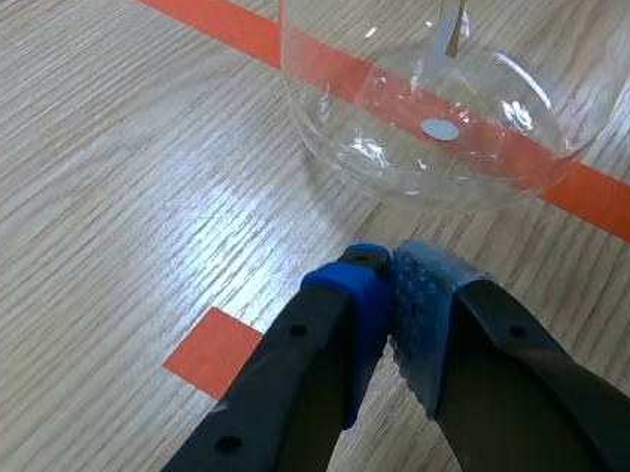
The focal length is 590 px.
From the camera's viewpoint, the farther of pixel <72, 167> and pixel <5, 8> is pixel <5, 8>.
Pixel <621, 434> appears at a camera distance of 65 mm.
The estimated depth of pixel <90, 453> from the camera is 135 mm.
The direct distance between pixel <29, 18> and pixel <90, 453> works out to 174 mm.
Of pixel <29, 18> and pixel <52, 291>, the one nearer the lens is pixel <52, 291>.
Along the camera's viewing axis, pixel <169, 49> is 214 mm out.
